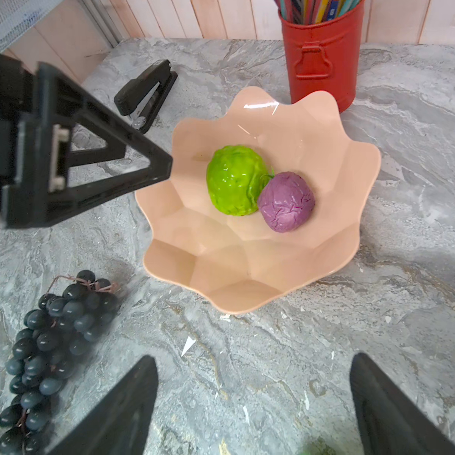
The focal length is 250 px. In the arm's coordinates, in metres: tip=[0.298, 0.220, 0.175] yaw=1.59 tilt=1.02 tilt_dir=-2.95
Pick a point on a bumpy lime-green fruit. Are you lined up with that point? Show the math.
Bumpy lime-green fruit: at (237, 176)
Where the gripper would land if lowered straight down: (297, 376)
Offset right in the image ~ -0.037 m
Offset up in the image ~ 0.166 m
Image right, in the arm's axes = (cos(yaw), sin(yaw)) = (cos(1.59), sin(1.59)) = (-0.019, 1.000)
Image up, in the arm's axes = (-sin(yaw), cos(yaw)) = (-1.000, -0.019)
Move = offset right * image right + offset up * image up = -0.037 * (-0.019, 1.000) + 0.166 * (-1.000, -0.019) = (-0.165, -0.040) m
Goal = tip + move = (0.298, 0.220) + (-0.165, -0.040) = (0.133, 0.180) m
Length of the move = sqrt((-0.165)**2 + (-0.040)**2) = 0.170 m
Lined up (within 0.02 m)? 0.170 >= 0.02, so no
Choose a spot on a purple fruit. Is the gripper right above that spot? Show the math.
Purple fruit: at (285, 203)
Where the gripper would land if lowered straight down: (297, 376)
Offset right in the image ~ 0.009 m, after correcting for the viewing angle (in raw pixels, the point is left of the landing spot)
Offset up in the image ~ 0.135 m
Image right, in the arm's axes = (cos(yaw), sin(yaw)) = (cos(1.59), sin(1.59)) = (-0.019, 1.000)
Image up, in the arm's axes = (-sin(yaw), cos(yaw)) = (-1.000, -0.019)
Move = offset right * image right + offset up * image up = 0.009 * (-0.019, 1.000) + 0.135 * (-1.000, -0.019) = (-0.135, 0.006) m
Goal = tip + move = (0.298, 0.220) + (-0.135, 0.006) = (0.163, 0.226) m
Length of the move = sqrt((-0.135)**2 + 0.006**2) = 0.135 m
Lined up (within 0.02 m)? 0.135 >= 0.02, so no
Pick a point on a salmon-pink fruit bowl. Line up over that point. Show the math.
Salmon-pink fruit bowl: at (222, 254)
Where the gripper would land if lowered straight down: (297, 376)
Offset right in the image ~ -0.070 m
Offset up in the image ~ 0.110 m
Image right, in the arm's axes = (cos(yaw), sin(yaw)) = (cos(1.59), sin(1.59)) = (-0.019, 1.000)
Image up, in the arm's axes = (-sin(yaw), cos(yaw)) = (-1.000, -0.019)
Move = offset right * image right + offset up * image up = -0.070 * (-0.019, 1.000) + 0.110 * (-1.000, -0.019) = (-0.109, -0.072) m
Goal = tip + move = (0.298, 0.220) + (-0.109, -0.072) = (0.189, 0.148) m
Length of the move = sqrt((-0.109)**2 + (-0.072)**2) = 0.131 m
Already lined up (within 0.02 m)? 0.131 >= 0.02, so no
